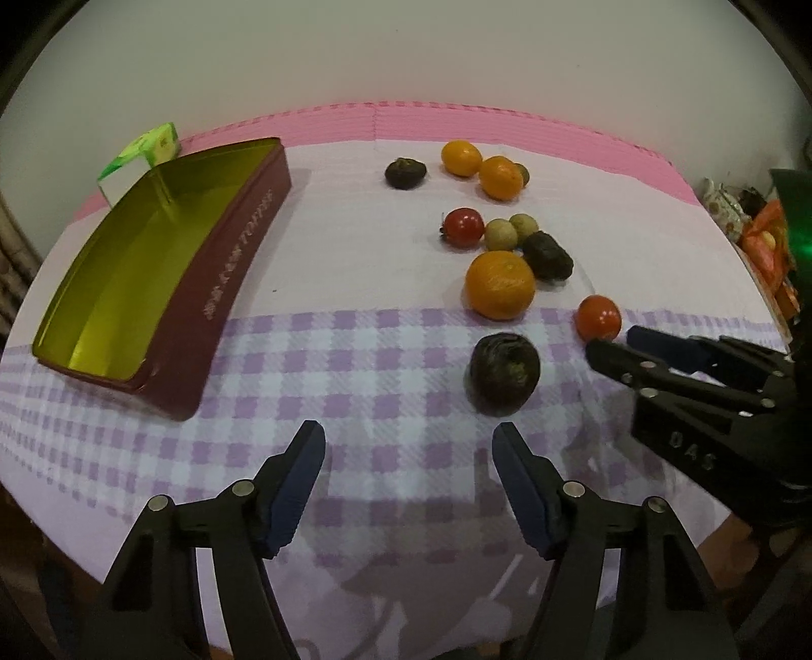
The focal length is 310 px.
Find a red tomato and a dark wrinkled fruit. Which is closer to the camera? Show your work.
Red tomato: at (463, 228), depth ≈ 19.6 cm
Dark wrinkled fruit: at (404, 172), depth ≈ 23.6 cm
Comparison: 19.6 < 23.6
Closer to the camera: red tomato
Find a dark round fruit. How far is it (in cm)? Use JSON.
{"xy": [506, 365], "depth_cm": 14.0}
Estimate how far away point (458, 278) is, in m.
0.197
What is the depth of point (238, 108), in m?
0.341
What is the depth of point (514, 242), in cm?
19.8
